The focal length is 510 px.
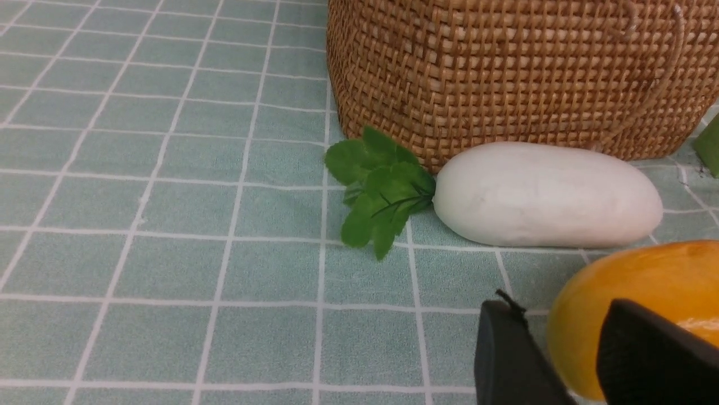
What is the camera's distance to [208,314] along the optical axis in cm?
22.7

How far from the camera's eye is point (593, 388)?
0.624 feet

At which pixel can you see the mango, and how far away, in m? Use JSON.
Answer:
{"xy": [634, 275], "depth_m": 0.209}

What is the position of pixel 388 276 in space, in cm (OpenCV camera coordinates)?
(1.3, 3.4, 25.3)

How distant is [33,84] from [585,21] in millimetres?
336

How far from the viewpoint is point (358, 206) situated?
248mm

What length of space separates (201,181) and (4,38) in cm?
21.9

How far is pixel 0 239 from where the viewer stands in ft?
0.793

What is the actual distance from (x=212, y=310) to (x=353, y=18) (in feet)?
0.570

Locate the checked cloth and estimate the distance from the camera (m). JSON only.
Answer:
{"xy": [168, 225], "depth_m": 0.260}

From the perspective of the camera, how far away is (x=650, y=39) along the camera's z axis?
0.271 metres

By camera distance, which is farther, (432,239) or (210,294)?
(432,239)

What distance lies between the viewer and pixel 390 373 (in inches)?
8.52

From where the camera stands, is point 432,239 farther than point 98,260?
Yes

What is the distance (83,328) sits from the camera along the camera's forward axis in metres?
0.215

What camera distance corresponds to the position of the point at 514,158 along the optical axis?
255mm

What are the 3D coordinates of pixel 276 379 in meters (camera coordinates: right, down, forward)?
(-0.035, 0.070, 0.209)

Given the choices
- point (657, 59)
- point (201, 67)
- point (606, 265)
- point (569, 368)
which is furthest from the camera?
point (201, 67)

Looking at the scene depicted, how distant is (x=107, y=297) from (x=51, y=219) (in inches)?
2.38
